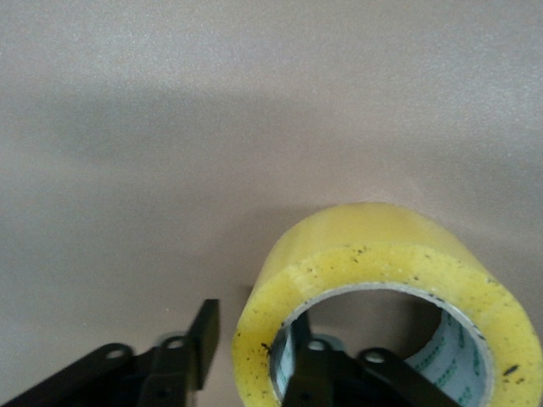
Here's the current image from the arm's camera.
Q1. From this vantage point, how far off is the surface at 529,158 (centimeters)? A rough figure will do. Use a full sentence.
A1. The z-distance from the camera to the surface at 529,158 is 13 cm.

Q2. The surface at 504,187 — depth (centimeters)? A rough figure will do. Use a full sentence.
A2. The surface at 504,187 appears at a camera distance of 14 cm.

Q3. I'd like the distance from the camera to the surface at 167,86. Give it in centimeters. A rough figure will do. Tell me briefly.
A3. The camera depth at the surface at 167,86 is 15 cm.

